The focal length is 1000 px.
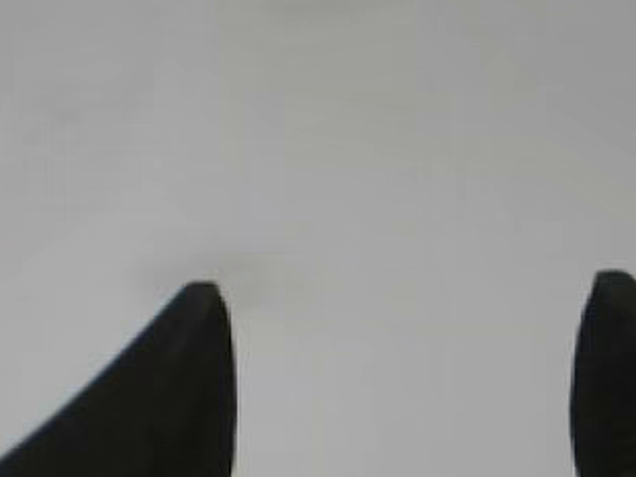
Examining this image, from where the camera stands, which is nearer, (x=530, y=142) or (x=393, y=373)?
(x=393, y=373)

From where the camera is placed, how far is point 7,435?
14.03 inches

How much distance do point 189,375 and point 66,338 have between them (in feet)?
0.939

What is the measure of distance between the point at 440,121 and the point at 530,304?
9.1 centimetres

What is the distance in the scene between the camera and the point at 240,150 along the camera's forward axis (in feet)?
1.358

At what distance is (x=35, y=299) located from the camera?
383 millimetres

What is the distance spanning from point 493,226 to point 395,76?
0.284 feet

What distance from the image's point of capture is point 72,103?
43.3 centimetres

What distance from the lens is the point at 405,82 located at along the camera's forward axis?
42.8 cm

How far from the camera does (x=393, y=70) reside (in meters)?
0.432

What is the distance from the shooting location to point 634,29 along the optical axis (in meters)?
0.437

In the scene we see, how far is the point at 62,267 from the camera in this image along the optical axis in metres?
0.390

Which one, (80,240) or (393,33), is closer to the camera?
(80,240)

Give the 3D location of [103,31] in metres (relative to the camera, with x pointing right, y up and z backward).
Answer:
(-0.095, 0.093, -0.455)

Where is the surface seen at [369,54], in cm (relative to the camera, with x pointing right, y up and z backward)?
(2.2, 8.1, -43.8)

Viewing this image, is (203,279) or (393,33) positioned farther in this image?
(393,33)

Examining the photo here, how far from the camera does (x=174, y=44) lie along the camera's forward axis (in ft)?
1.469

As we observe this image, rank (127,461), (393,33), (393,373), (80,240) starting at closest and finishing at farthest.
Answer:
(127,461), (393,373), (80,240), (393,33)

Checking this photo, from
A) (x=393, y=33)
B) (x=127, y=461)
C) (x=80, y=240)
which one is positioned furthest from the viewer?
(x=393, y=33)

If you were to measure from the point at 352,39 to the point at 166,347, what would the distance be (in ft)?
1.170

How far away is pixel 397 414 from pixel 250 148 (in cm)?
12.9

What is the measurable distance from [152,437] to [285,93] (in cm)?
35.0

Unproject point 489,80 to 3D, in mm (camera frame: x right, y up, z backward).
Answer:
(74, 68, -426)
